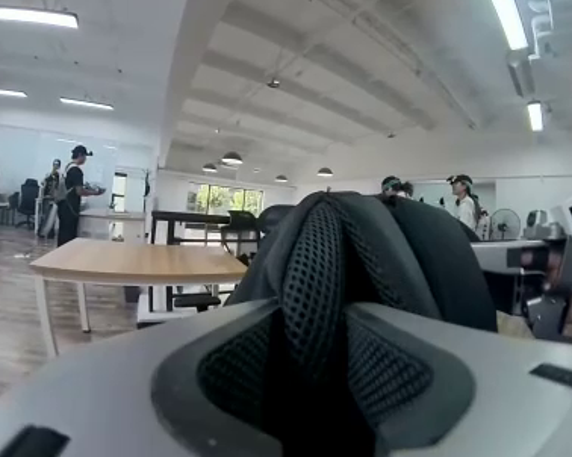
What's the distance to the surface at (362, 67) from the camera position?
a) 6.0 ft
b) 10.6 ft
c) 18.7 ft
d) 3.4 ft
b
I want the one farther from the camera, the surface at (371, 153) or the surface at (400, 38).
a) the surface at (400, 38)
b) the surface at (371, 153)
b
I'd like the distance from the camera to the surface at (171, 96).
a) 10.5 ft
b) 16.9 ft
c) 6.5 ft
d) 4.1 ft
c
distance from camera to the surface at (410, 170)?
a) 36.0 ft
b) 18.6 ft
b
